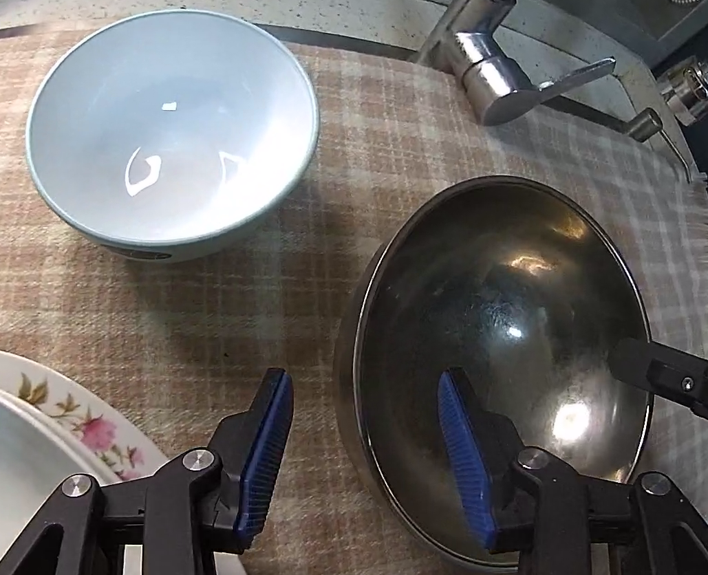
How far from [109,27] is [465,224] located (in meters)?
0.167

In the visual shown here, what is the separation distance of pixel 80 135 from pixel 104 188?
0.079ft

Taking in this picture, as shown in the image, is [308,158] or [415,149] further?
[415,149]

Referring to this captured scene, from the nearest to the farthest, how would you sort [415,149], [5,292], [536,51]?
[5,292] < [415,149] < [536,51]

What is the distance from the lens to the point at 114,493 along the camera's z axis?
0.233ft

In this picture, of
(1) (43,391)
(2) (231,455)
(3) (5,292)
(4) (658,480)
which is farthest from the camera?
(3) (5,292)

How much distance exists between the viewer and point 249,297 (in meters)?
0.181

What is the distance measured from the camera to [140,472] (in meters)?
0.125

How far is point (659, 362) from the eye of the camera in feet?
0.447

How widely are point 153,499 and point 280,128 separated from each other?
5.28 inches

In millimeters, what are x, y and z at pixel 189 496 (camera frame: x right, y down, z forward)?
(-31, 40, 69)

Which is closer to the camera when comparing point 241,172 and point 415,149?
point 241,172

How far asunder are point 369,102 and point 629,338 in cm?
19.1

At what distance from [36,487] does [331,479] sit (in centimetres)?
12.4

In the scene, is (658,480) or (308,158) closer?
(658,480)

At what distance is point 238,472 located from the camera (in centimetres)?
7.8

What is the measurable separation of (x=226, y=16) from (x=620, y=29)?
0.501 metres

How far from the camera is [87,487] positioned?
6.8 cm

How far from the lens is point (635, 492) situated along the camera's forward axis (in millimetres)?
60

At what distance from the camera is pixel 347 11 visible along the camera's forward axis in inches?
12.17

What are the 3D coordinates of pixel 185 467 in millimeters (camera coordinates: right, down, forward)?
(-35, 38, 78)

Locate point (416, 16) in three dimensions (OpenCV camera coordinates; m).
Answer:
(0.058, -0.254, 0.337)

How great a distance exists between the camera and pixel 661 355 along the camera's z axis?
0.449ft
